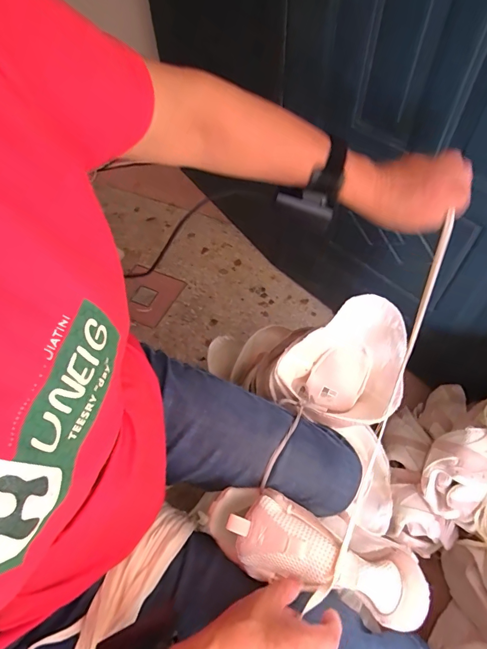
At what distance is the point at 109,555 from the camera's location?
0.372 metres

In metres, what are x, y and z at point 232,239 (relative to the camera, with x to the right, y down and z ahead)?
(-0.035, -0.278, 1.278)

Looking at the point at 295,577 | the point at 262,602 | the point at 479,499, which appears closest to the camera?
the point at 262,602

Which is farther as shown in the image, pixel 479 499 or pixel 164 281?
pixel 164 281

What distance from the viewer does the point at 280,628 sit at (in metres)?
0.323

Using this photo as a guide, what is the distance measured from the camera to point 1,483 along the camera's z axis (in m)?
0.212

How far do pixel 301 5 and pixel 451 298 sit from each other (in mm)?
626

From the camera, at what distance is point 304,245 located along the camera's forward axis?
99.7cm

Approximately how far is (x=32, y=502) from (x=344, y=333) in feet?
1.490

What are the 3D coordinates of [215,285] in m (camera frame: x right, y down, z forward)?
(-0.085, -0.117, 1.179)

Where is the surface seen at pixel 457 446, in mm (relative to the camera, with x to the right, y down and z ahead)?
(341, 194, 622)

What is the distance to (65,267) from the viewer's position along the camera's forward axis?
0.780ft

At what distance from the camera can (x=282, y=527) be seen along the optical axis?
40.6 cm

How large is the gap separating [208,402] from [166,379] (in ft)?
0.202

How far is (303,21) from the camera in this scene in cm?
73.9

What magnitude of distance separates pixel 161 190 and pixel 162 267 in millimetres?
345

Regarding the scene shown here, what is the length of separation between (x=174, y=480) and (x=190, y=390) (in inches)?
4.74

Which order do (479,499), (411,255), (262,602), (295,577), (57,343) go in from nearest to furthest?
(57,343) < (262,602) < (295,577) < (479,499) < (411,255)

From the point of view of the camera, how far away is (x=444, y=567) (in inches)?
29.40

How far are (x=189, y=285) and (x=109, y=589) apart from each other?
887 millimetres

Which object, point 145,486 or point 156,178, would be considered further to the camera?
point 156,178

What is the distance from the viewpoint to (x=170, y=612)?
1.172 feet

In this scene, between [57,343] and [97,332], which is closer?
[57,343]
